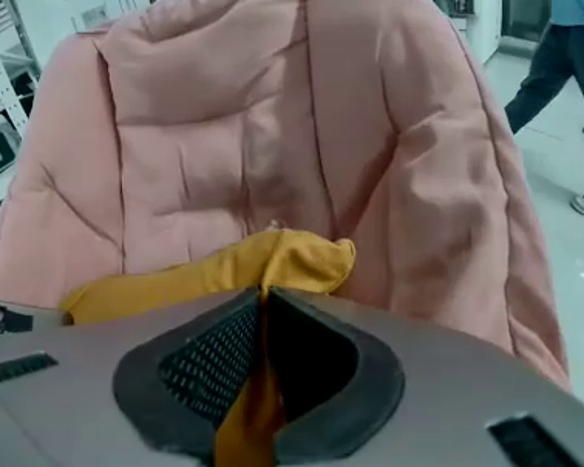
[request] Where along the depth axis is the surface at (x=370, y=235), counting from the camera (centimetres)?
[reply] around 21.4 cm
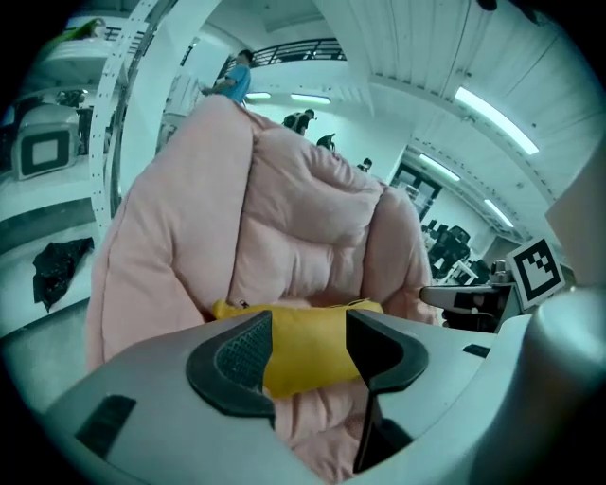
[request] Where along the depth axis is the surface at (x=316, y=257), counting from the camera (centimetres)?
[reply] around 34.0 cm
